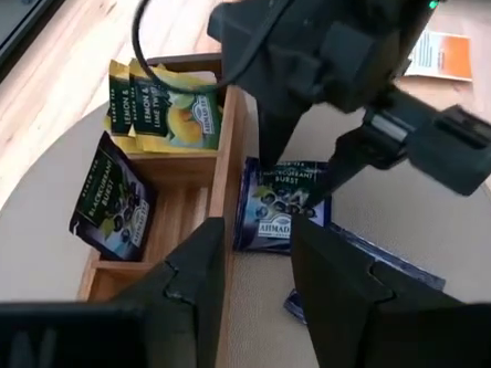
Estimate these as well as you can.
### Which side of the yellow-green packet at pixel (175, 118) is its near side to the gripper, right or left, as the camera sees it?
right

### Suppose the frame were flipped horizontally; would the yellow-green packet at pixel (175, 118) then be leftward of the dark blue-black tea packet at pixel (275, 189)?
no

